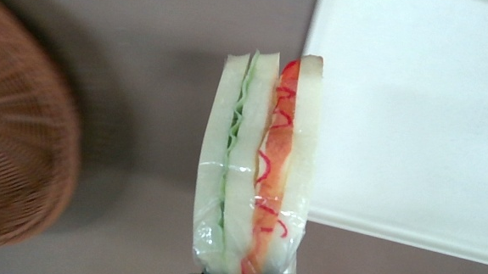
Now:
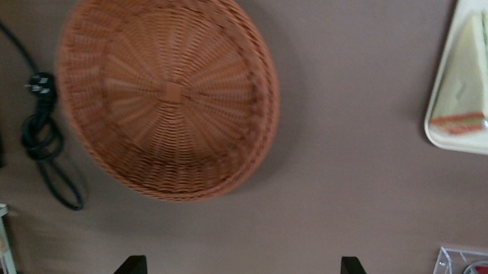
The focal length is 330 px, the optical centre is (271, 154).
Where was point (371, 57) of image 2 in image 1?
[208, 103]
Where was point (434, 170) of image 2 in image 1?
hidden
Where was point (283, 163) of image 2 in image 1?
[112, 209]
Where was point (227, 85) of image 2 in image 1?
[30, 113]
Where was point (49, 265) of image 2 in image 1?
out of view
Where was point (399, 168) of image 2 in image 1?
hidden
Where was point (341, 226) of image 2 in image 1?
out of view
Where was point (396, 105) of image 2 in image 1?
hidden
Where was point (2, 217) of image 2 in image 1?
out of view
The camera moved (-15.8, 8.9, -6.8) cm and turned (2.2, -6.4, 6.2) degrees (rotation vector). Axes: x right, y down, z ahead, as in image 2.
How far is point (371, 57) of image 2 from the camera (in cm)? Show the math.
In image 1: (208, 103)
Lens distortion: small
With the camera's turn undone = (208, 103) rotated by (-2.2, 6.4, -6.2) degrees = (241, 122)
Shift in x = 241 - 371 = -130 px
Pixels from centre = 241 - 271 = -30 px
Depth = (focal length × move right - pixels from centre × move ahead) / shift = (330 × (-15.8) - (-30) × (-6.8)) / (-130) = (-5214 - 204) / (-130) = -5418 / (-130) = 41.7 cm
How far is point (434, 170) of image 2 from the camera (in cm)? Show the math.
In image 1: hidden, so can't triangulate
Estimated depth ≈ 45.9 cm
